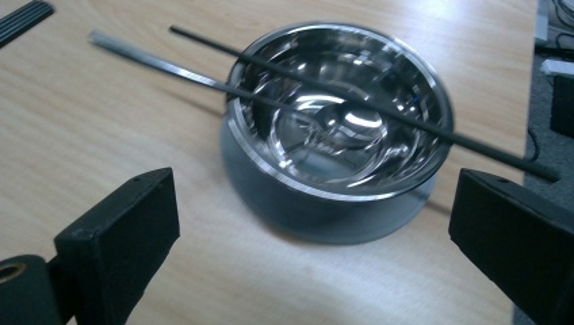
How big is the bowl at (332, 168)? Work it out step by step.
Real size: about 12.5 cm
Edge pixels: (224, 116), (449, 149)
Size in the image = sqrt((449 - 224)^2 + (149 - 116)^2) = 227 px
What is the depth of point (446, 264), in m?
0.180
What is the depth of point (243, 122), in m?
0.161
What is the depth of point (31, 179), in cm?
19.0
